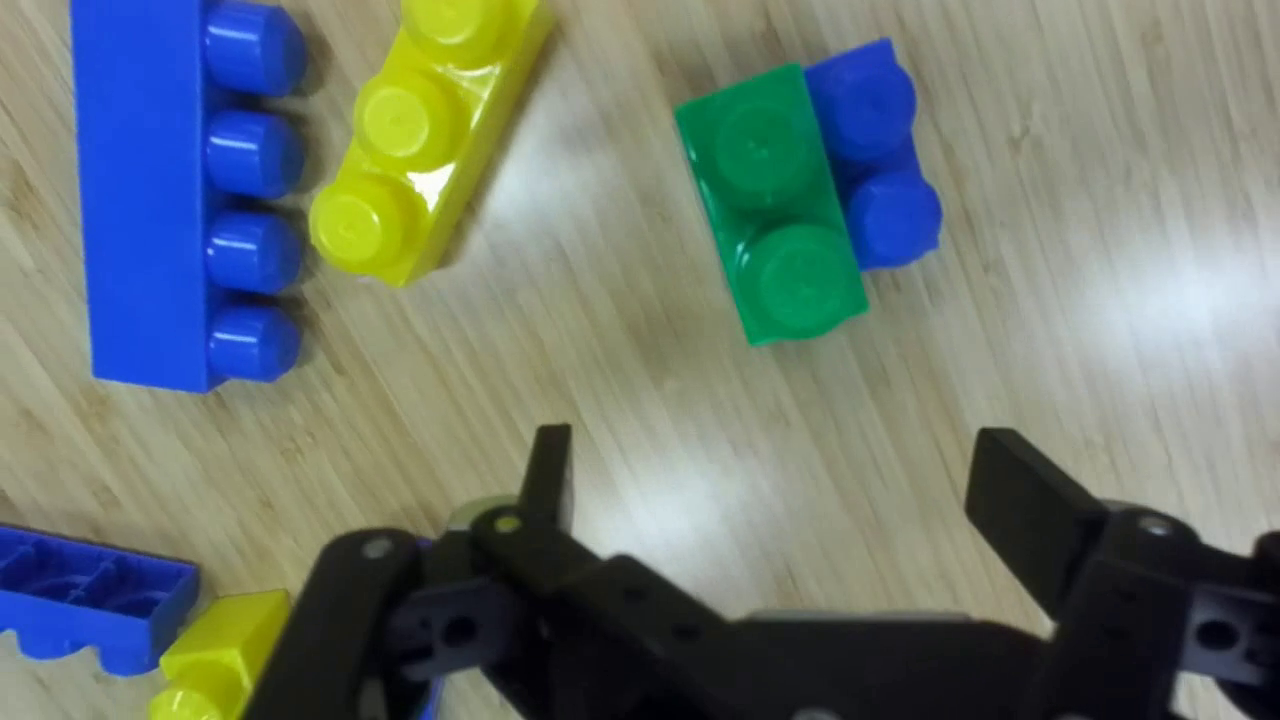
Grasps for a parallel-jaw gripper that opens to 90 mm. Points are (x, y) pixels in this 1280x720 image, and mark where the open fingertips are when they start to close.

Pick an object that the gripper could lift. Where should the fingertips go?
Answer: [[665, 239], [865, 168]]

